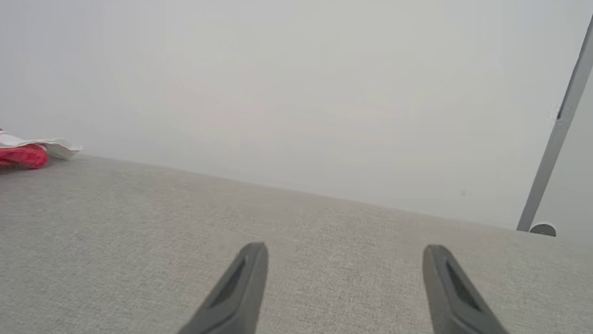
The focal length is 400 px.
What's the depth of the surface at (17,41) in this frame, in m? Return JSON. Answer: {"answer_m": 0.782}
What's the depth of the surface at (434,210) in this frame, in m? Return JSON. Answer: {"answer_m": 0.640}
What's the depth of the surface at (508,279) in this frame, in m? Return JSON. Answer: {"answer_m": 0.309}
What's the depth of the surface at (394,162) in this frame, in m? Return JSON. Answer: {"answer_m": 0.634}
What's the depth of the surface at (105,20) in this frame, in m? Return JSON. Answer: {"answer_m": 0.710}
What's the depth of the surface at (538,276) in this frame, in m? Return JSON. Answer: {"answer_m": 0.317}
